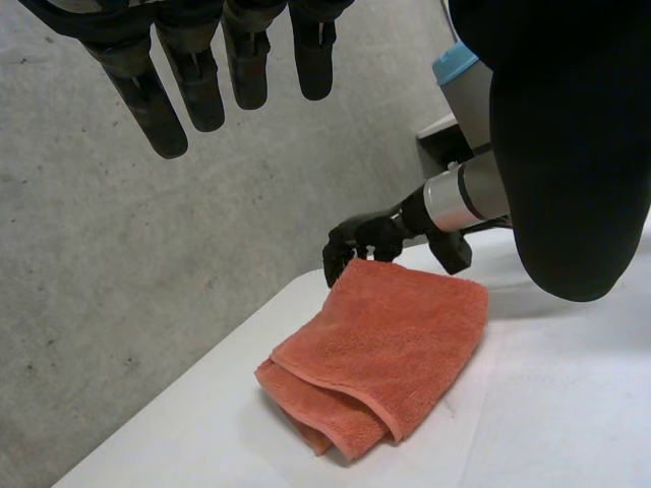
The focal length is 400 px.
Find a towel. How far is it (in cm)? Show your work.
Pixel: (362, 373)
Opposite edges: (303, 436), (443, 276)
Size in pixels = √((443 - 303)² + (436 - 276)²) = 213 px
Real size ≈ 21.0 cm
Distance from the camera = focal length · real size / size in pixels = 400 · 21.0 / 213 = 39.4 cm
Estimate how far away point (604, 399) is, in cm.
29.0
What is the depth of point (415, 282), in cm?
41.7
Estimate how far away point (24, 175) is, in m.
0.584
